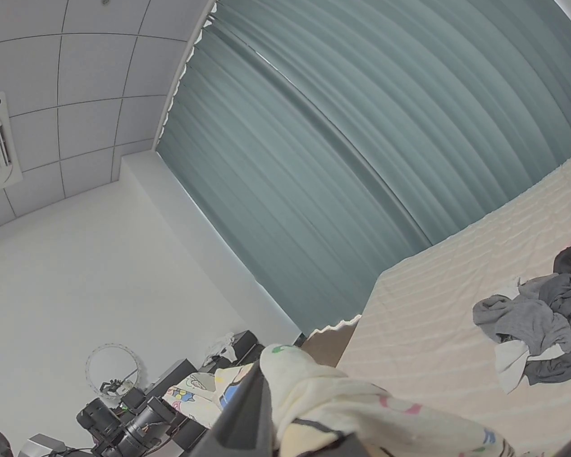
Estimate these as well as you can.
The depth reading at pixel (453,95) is 1.05 m.
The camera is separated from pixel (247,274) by 2.47 m.
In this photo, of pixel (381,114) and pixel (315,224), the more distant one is pixel (315,224).
